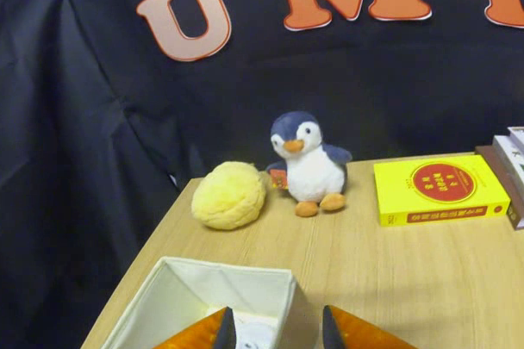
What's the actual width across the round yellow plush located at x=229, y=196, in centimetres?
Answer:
15.6 centimetres
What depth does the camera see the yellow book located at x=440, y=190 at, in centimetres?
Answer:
48.2 centimetres
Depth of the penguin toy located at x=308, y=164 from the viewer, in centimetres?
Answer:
56.9 centimetres
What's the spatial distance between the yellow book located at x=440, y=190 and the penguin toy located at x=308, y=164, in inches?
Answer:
10.8 inches
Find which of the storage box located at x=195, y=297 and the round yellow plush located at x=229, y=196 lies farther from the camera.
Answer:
the round yellow plush
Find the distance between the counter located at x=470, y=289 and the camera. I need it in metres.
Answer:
0.335 metres
